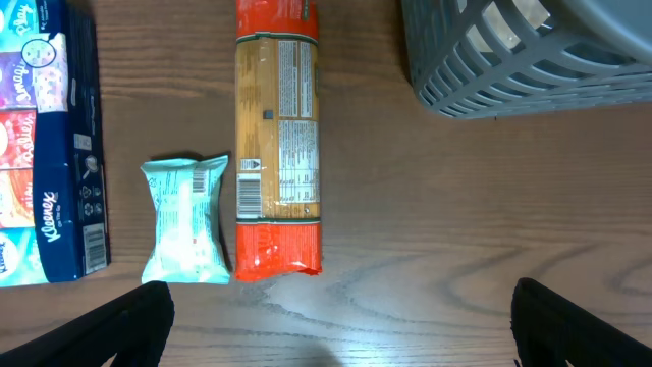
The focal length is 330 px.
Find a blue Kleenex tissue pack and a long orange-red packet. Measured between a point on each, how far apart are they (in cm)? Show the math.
Blue Kleenex tissue pack: pixel (50, 142), depth ≈ 29.3 cm
Long orange-red packet: pixel (278, 142), depth ≈ 31.9 cm
Gap across the image ≈ 20.1 cm
Depth gap = 31.9 - 29.3 = 2.6 cm
Total distance = √(gap across the image² + depth gap²) = √(20.1² + 2.6²) = 20.3 cm
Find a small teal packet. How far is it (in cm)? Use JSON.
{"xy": [186, 219], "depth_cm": 31.6}
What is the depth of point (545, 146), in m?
0.361
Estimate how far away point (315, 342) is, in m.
0.353
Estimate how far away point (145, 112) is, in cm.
35.0
